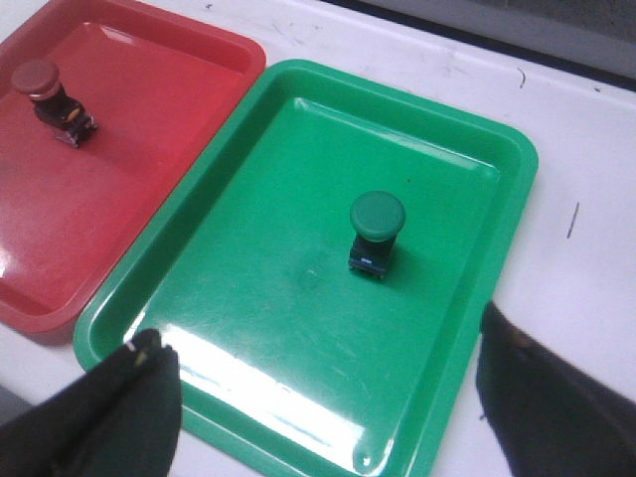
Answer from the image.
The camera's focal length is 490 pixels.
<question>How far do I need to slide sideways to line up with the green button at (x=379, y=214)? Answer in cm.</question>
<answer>About 3.9 cm right.</answer>
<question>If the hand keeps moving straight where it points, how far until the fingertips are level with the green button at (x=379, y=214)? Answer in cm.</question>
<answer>Something like 21.8 cm.</answer>
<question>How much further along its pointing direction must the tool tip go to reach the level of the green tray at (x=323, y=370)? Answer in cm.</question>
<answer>20.3 cm more.</answer>
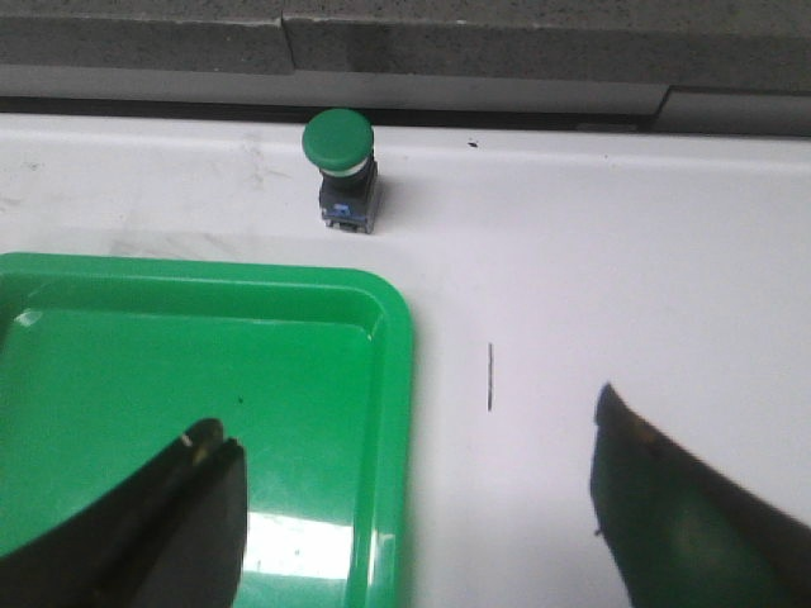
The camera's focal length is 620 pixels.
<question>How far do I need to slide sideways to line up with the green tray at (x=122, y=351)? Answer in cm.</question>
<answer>About 16.6 cm left.</answer>
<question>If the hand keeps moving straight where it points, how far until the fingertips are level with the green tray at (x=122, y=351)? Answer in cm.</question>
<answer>Something like 22.7 cm.</answer>
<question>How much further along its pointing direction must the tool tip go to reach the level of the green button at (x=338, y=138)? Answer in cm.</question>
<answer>24.0 cm more.</answer>
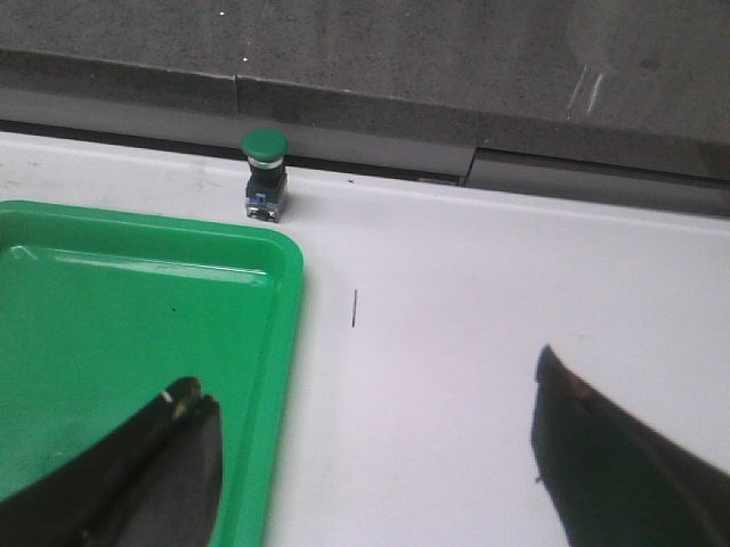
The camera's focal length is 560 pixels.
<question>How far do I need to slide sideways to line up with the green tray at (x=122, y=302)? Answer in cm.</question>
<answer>About 18.8 cm left.</answer>
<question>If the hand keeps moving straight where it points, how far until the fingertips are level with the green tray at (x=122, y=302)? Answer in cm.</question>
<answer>Something like 29.5 cm.</answer>
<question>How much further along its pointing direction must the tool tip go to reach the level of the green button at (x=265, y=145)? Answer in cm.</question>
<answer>37.2 cm more.</answer>
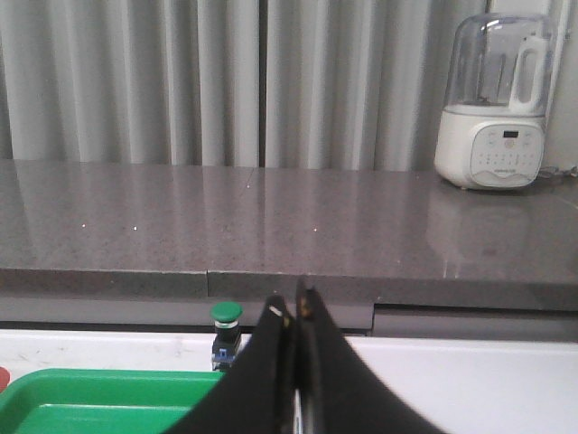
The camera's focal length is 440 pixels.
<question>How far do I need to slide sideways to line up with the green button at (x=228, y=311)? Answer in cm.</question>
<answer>About 7.6 cm left.</answer>
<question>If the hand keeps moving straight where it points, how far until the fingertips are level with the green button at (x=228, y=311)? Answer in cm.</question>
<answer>Something like 36.3 cm.</answer>
